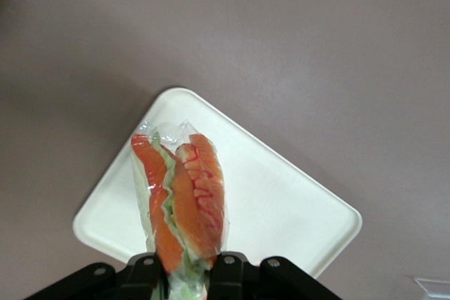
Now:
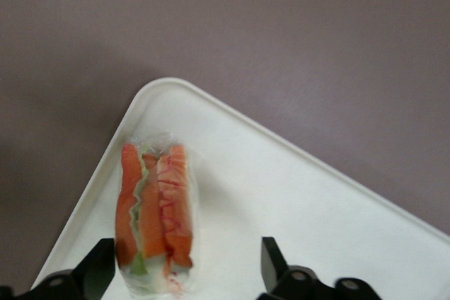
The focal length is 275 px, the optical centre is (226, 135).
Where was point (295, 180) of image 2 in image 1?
[256, 162]
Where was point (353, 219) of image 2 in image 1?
[290, 189]
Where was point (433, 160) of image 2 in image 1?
[344, 157]
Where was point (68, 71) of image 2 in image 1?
[114, 77]
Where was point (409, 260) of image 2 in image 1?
[320, 216]
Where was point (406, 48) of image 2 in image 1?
[337, 85]
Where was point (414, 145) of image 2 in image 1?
[334, 147]
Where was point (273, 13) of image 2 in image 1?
[255, 53]
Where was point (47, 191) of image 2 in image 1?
[93, 155]
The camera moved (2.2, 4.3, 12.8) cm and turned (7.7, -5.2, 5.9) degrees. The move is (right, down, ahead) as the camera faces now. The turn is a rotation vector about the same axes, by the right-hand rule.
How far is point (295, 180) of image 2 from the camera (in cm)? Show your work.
Same point in image 1: (256, 162)
Lens distortion: small
With the camera's turn undone = (256, 162) rotated by (-7.7, 5.2, -5.9) degrees = (287, 196)
Shift in y = 196 - 180 = 16 px
Pixels from centre = 196 - 135 = 61 px
Depth = (focal length * move down - pixels from centre * move ahead) / shift = (275 * 4.3 - 61 * 12.8) / 16 = (1182.5 - 780.8) / 16 = 401.7 / 16 = 25.1 cm
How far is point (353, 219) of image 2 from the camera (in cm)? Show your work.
Same point in image 1: (290, 189)
Lens distortion: small
With the camera's turn undone = (290, 189) rotated by (-7.7, 5.2, -5.9) degrees = (327, 222)
Shift in x = 327 - 353 = -26 px
Pixels from centre = 327 - 226 = 101 px
Depth = (focal length * move right - pixels from centre * move ahead) / shift = (275 * 2.2 - 101 * 12.8) / (-26) = (605 - 1292.8) / (-26) = -687.8 / (-26) = 26.5 cm
